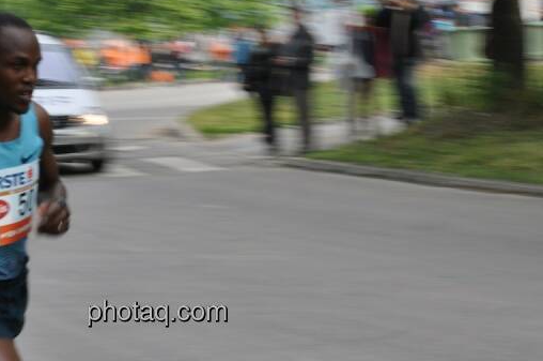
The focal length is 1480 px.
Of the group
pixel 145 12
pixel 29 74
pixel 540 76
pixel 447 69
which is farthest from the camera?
pixel 145 12

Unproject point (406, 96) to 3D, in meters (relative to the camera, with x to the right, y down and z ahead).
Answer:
(1.77, -1.09, 19.73)

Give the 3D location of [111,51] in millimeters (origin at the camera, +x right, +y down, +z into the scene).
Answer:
(-4956, -3984, 45950)

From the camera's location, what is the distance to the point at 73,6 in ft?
138

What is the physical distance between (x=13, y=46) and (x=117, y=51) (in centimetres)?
4194

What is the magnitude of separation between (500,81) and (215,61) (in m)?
31.0

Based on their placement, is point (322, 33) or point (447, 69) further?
point (322, 33)

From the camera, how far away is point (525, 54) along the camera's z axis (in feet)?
63.4

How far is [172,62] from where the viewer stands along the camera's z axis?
46.9 meters

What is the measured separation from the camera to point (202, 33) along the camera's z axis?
46069 mm

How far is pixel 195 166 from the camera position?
61.6 ft

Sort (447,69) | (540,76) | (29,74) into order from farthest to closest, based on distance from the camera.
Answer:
(447,69), (540,76), (29,74)

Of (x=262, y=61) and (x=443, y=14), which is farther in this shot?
(x=443, y=14)

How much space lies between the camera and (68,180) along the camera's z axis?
1791cm

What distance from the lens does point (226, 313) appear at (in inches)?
354

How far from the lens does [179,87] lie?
42651 mm

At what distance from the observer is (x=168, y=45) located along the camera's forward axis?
4777cm

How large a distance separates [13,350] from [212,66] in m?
44.9

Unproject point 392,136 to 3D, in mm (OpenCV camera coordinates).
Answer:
(1497, -540, 18534)

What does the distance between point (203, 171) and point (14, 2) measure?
91.9 ft

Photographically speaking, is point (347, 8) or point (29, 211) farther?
point (347, 8)

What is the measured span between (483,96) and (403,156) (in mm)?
1950

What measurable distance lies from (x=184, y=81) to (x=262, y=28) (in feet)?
83.9
